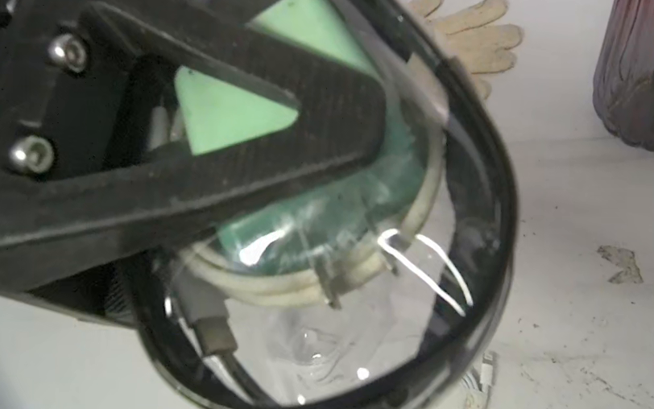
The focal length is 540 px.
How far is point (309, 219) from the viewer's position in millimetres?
98

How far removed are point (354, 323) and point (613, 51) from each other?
39.3 cm

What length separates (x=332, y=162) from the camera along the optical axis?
9.1cm

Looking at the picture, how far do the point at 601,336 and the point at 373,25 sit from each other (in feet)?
1.070

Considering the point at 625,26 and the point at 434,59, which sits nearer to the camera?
the point at 434,59

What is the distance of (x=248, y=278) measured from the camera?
100 millimetres

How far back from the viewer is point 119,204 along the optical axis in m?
0.091

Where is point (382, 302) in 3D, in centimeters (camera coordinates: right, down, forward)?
(0.9, 1.6, 9.5)

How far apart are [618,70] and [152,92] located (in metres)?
0.390

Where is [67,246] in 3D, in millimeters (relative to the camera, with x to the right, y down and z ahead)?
(-45, 7, 93)

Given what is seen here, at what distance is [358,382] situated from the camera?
8.9 cm

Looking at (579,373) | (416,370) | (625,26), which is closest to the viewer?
(416,370)

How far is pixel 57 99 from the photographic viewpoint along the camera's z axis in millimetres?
101

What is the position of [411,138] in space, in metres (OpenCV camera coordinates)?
(0.015, -0.012, 0.100)

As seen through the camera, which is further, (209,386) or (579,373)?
(579,373)

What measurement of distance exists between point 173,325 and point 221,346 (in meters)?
0.010

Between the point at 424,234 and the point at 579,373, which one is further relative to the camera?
the point at 579,373

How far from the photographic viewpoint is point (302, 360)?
0.306ft

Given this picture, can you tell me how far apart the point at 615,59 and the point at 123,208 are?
1.356 feet

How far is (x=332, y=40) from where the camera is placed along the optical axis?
4.28 inches

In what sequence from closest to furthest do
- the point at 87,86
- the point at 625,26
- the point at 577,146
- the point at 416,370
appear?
the point at 416,370 → the point at 87,86 → the point at 625,26 → the point at 577,146

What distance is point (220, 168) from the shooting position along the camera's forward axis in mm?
93

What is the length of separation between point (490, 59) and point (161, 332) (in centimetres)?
50.3
